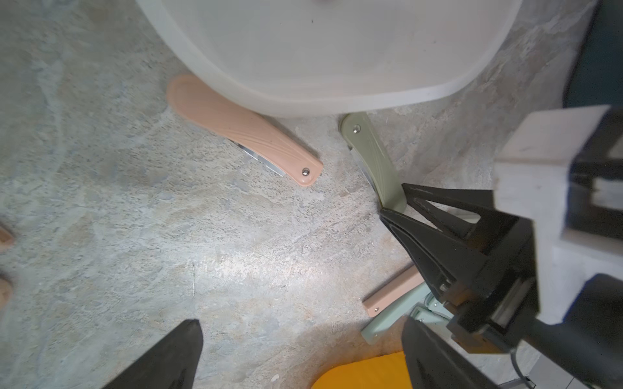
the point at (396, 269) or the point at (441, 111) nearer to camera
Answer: The point at (441, 111).
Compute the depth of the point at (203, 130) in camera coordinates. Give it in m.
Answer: 0.128 metres.
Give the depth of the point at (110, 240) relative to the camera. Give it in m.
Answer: 0.129 metres.
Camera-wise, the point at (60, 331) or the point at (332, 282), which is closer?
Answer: The point at (60, 331).
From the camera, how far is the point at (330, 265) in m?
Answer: 0.197 metres.
